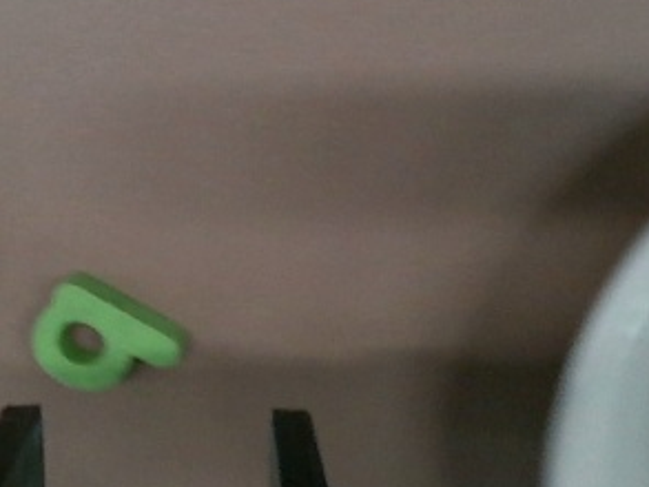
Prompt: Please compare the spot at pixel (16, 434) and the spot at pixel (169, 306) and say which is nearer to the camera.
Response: The spot at pixel (16, 434)

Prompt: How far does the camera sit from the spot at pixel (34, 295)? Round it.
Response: 20 centimetres

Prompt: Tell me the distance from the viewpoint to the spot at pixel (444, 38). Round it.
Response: 19 centimetres

